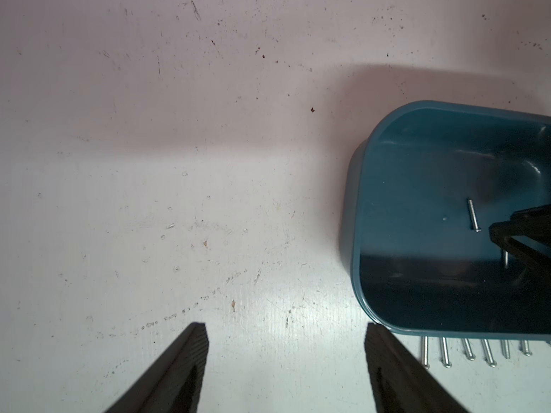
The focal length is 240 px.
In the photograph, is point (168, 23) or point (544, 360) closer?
point (168, 23)

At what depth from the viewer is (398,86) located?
9.00 inches

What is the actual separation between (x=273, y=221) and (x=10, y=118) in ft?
0.80

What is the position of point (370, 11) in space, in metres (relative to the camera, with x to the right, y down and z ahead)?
(0.091, -0.175, 0.222)

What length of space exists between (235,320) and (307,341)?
76 mm

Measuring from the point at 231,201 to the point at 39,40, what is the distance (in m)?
0.21

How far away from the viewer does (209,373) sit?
24.0 centimetres

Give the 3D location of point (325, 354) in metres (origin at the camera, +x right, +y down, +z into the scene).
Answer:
(0.052, 0.143, 0.247)

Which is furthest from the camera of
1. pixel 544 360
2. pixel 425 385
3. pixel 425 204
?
pixel 544 360

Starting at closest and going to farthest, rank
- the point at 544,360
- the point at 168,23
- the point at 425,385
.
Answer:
the point at 425,385
the point at 168,23
the point at 544,360

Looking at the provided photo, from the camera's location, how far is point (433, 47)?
0.748 feet

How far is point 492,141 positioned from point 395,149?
0.09 m

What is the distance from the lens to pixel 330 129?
0.749ft

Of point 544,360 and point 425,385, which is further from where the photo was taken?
point 544,360

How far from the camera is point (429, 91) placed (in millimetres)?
231

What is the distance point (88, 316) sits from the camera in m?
0.23

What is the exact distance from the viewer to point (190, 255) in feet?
0.76

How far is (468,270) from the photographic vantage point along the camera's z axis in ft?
0.81

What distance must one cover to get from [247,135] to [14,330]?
269mm

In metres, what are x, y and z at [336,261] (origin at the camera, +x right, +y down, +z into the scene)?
(0.061, 0.052, 0.239)

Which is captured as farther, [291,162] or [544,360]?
[544,360]

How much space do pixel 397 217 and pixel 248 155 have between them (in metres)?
0.16

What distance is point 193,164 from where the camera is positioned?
22.4cm
